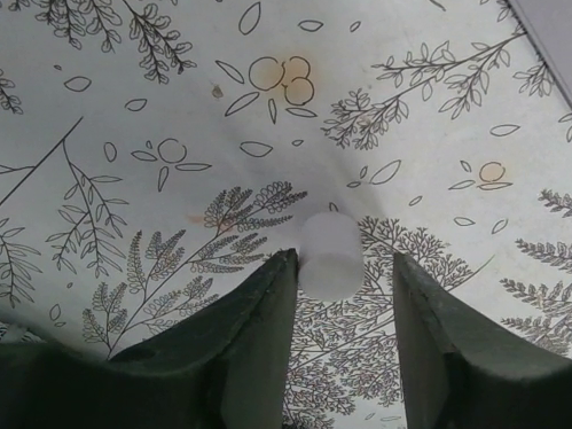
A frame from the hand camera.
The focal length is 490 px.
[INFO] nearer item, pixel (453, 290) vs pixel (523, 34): Pixel (523, 34).
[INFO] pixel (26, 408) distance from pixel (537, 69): 13.1 centimetres.
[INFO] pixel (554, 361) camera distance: 6.8 centimetres.
